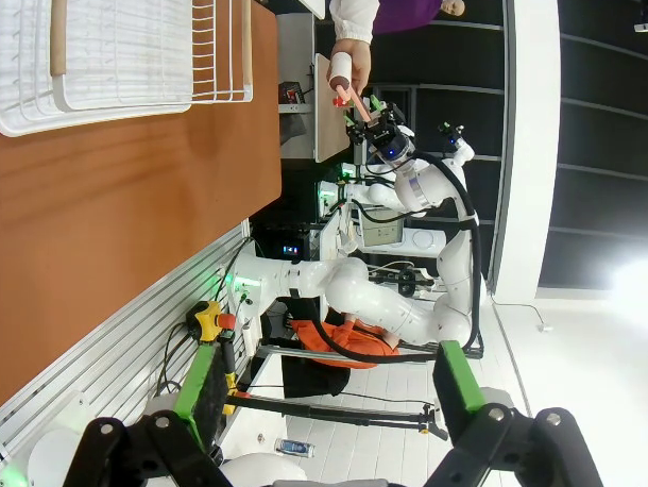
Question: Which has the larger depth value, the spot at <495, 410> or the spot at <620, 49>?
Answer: The spot at <620, 49>.

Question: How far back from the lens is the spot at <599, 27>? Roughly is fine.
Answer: 3.0 m.

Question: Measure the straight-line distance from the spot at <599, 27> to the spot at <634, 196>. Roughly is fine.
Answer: 2.1 m.

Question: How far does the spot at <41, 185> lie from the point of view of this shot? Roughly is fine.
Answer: 0.4 m.

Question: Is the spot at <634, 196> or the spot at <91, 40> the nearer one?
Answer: The spot at <91, 40>.

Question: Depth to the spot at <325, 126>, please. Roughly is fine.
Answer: 2.1 m.

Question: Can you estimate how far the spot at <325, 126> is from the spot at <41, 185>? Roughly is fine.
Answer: 1.9 m.

